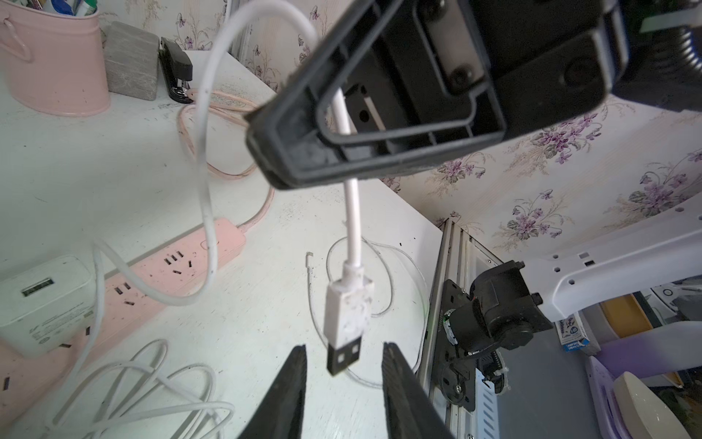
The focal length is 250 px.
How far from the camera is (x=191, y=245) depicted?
268mm

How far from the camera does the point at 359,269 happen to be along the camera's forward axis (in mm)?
76

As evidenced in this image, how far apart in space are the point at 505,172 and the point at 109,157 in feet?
2.363

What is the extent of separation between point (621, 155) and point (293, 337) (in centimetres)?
67.0

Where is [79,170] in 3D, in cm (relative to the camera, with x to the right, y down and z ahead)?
(-31.1, -5.0, 28.6)

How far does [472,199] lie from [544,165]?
0.157m

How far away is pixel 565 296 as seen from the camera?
0.289 meters

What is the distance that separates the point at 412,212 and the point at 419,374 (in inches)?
13.24

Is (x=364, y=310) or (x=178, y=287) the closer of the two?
(x=364, y=310)

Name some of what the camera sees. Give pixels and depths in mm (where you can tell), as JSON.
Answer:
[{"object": "pink pen cup", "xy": [54, 57], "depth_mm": 275}, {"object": "white USB cable", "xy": [351, 212]}, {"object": "loose coil", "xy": [133, 379], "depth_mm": 206}, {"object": "blue-labelled carton", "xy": [573, 334], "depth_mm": 544}, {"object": "grey block", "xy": [131, 61], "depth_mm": 389}, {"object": "pink power strip", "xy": [231, 238], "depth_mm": 296}]

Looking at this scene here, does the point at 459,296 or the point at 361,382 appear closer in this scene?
the point at 361,382

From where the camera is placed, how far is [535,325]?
308 millimetres

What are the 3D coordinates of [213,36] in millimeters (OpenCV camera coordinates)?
(-342, -433, 632)

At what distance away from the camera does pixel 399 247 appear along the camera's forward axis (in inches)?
19.18

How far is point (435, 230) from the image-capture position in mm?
598

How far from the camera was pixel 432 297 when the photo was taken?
0.457 metres

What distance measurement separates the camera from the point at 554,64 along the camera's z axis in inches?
2.80

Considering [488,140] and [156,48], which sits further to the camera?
[156,48]
